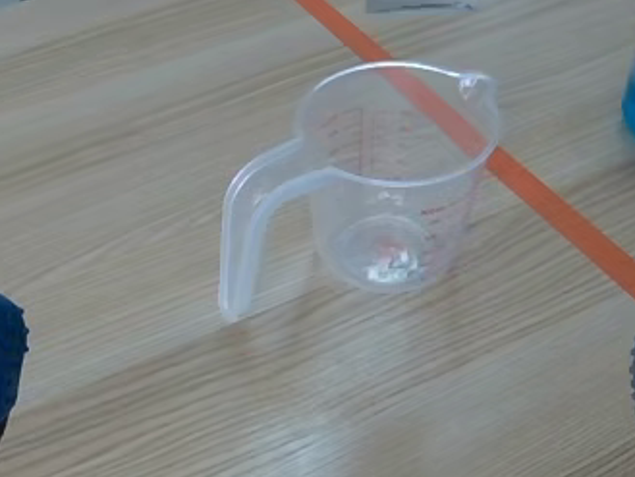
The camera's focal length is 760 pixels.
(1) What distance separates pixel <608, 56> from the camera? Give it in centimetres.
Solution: 56.4
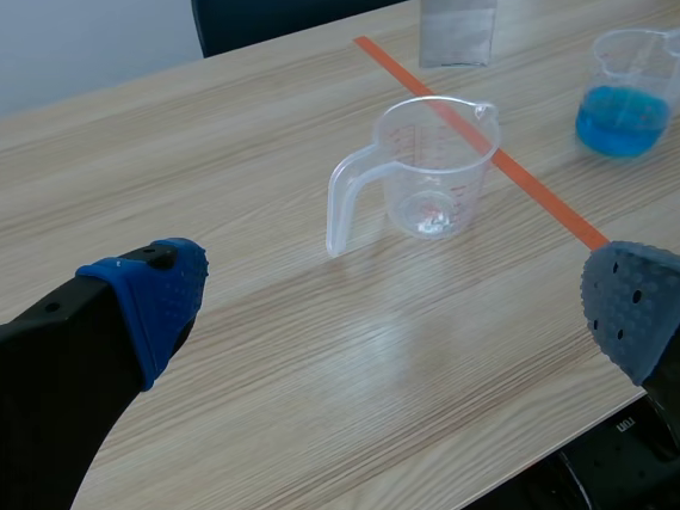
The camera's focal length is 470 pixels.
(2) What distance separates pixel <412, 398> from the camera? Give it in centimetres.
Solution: 31.0
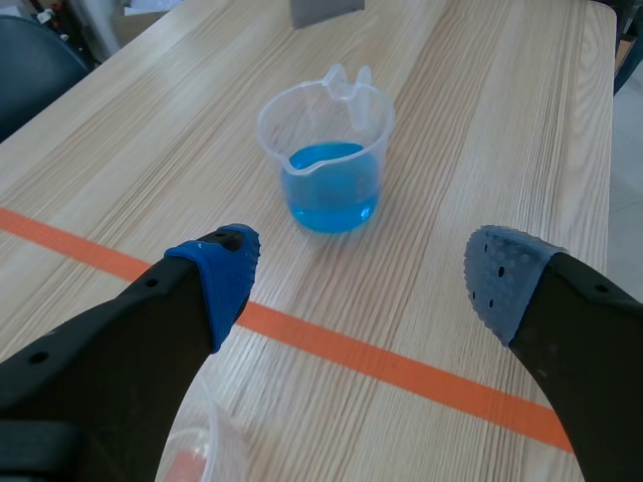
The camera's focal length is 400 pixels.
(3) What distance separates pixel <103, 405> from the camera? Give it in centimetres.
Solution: 7.2
